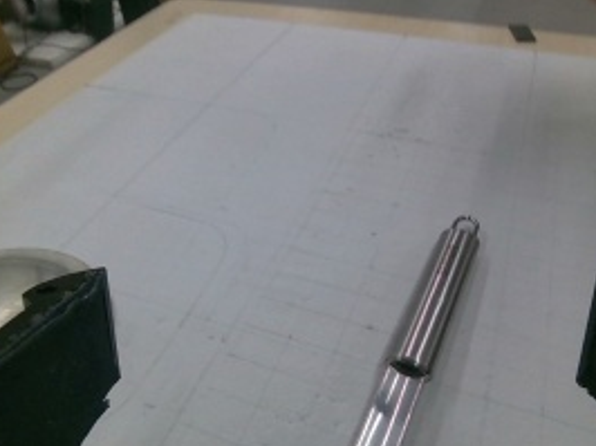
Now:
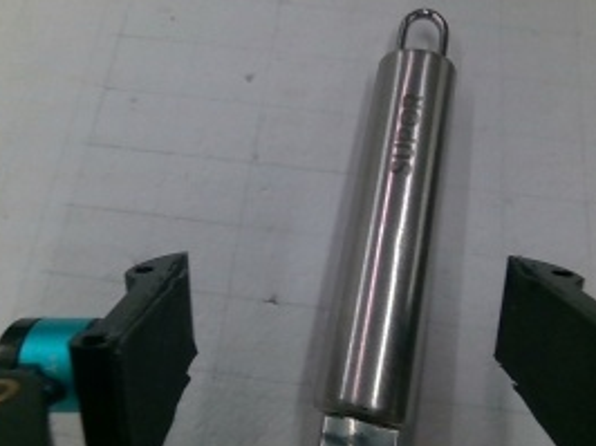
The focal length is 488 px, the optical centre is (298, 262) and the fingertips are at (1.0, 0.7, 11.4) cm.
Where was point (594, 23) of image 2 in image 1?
[565, 236]
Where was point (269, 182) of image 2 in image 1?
[376, 278]
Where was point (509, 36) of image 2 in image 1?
[514, 235]
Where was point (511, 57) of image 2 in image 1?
[514, 244]
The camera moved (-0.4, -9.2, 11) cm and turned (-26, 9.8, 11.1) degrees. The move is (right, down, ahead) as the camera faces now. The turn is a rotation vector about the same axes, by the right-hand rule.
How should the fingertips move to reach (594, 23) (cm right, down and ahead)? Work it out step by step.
Match in image 1: (565, 236)
Lens distortion: small
With the camera's turn undone = (565, 236) rotated by (26, -9.8, -11.1) degrees = (464, -47)
Shift in x = 464 - 594 = -130 px
Pixels from centre = 464 - 298 = 166 px
Depth = (focal length * move right - pixels from centre * move ahead) / shift = (488 * (-0.4) - 166 * 11) / (-130) = (-195.2 - 1826) / (-130) = -2021.2 / (-130) = 15.5 cm
Right of the camera = (x - centre x) * depth / focal length = (594 - 298) * 15.5 / 488 = 9.4 cm
Down from the camera = (y - centre y) * depth / focal length = (23 - 262) * 15.5 / 488 = -7.6 cm
Offset = (right, down, depth) - fingertips = (9.4, -7.6, 15.5) - (1.0, 0.7, 11.4) = (8.4, -8.3, 4.1) cm
Between the fingers? no
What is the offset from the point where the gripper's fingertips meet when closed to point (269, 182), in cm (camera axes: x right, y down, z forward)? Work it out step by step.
Match in image 1: (376, 278)
Lens distortion: small
With the camera's turn undone = (376, 278) rotated by (26, -9.8, -11.1) degrees = (273, 37)
Shift in y = 37 - 182 = -145 px
Pixels from centre = 37 - 262 = -225 px
Depth = (focal length * move down - pixels from centre * move ahead) / shift = (488 * (-9.2) - (-225) * 11) / (-145) = (-4489.6 - (-2475)) / (-145) = -2014.6 / (-145) = 13.9 cm
Right of the camera = (x - centre x) * depth / focal length = (269 - 298) * 13.9 / 488 = -0.8 cm
Down from the camera = (y - centre y) * depth / focal length = (182 - 262) * 13.9 / 488 = -2.3 cm
Offset = (right, down, depth) - fingertips = (-0.8, -2.3, 13.9) - (1.0, 0.7, 11.4) = (-1.8, -3.0, 2.5) cm
Between the fingers? no
